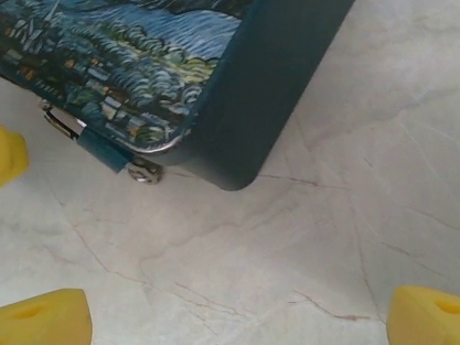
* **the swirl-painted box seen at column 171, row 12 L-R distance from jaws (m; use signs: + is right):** -0.02
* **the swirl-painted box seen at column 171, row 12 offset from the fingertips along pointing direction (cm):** 7
